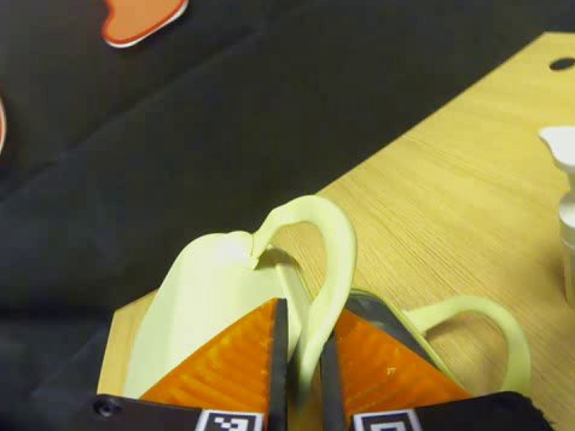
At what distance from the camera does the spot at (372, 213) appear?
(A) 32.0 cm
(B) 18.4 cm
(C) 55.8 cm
C

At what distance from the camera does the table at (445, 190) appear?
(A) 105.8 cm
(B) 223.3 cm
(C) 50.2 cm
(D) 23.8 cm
C

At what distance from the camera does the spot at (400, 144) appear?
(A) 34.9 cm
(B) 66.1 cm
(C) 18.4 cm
B

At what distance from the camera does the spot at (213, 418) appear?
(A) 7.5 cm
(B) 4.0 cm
A

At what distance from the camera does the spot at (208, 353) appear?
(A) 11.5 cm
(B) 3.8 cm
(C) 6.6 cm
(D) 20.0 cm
A

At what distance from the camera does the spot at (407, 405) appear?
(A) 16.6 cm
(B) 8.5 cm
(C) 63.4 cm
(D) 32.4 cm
B

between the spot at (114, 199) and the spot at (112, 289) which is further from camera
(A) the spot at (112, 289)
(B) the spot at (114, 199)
A

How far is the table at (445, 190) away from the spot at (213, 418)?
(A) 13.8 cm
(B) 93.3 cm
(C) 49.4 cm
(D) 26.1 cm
C

